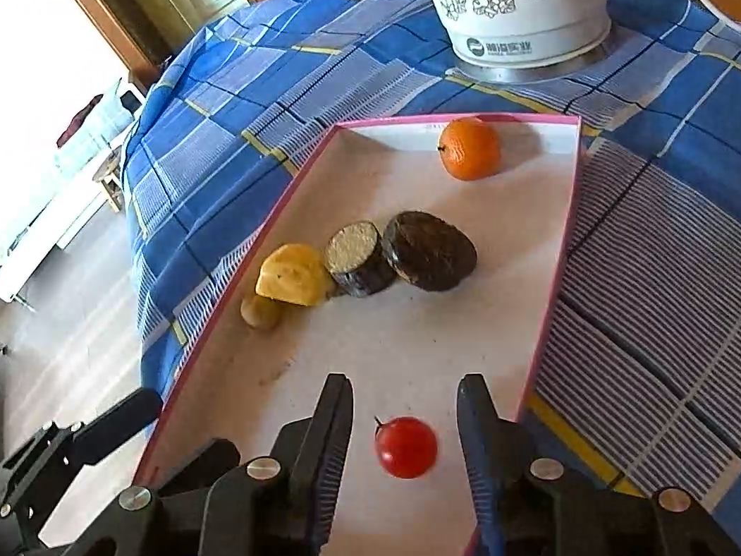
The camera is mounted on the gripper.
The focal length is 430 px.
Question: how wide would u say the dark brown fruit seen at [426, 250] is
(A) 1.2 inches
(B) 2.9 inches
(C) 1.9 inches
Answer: C

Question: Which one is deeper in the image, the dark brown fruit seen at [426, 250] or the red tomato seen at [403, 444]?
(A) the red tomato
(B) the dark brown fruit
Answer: B

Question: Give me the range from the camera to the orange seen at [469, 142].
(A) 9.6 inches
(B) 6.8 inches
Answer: A

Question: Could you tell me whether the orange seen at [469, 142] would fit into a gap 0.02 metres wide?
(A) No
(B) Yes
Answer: A

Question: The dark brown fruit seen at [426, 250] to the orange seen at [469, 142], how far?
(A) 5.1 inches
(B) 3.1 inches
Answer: B

